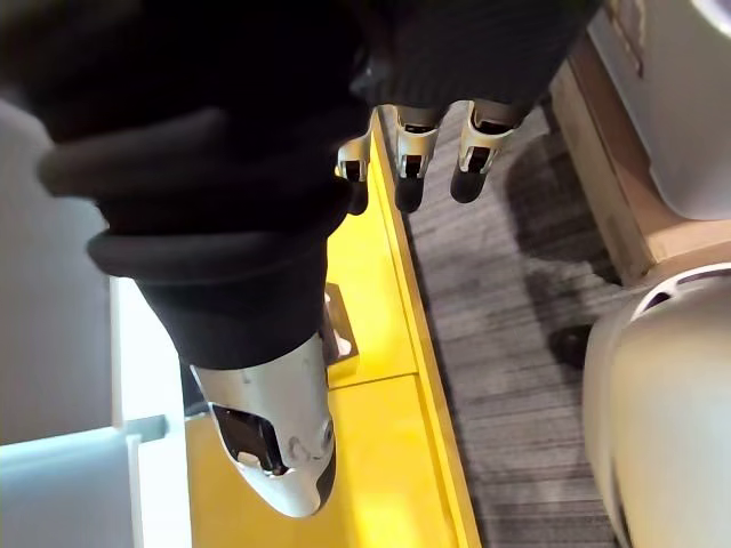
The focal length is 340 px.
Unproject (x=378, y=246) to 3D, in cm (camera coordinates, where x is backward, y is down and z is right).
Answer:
(-49.6, -5.9, 3.1)

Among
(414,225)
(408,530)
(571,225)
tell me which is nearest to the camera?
(408,530)

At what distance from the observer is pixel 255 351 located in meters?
0.06

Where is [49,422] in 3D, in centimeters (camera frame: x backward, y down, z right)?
(-70.7, 28.2, -63.7)

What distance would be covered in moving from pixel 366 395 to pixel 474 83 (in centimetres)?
43.2

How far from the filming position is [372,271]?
49.2cm

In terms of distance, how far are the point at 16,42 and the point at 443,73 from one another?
0.230ft

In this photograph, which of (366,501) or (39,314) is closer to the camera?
(366,501)

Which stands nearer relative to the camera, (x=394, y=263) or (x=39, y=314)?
(x=394, y=263)

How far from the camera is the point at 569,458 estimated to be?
53.0 cm

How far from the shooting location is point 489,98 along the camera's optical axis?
0.09 metres

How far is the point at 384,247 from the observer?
492mm

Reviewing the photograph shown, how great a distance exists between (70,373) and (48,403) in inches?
2.86

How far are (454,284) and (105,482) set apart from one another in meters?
0.88

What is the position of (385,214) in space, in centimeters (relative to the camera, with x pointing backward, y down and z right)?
(-51.2, -10.8, 4.2)

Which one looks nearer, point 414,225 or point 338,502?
point 338,502

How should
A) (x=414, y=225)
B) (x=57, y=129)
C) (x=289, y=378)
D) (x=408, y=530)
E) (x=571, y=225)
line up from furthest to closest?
(x=414, y=225) > (x=571, y=225) > (x=408, y=530) > (x=289, y=378) > (x=57, y=129)

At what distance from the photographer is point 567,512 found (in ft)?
1.71

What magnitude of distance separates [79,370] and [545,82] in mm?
1006

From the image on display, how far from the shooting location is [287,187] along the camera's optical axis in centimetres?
5.3

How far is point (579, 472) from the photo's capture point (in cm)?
52.1

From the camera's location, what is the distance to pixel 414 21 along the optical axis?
61mm

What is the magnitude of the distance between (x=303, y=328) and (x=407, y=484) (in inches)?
16.92
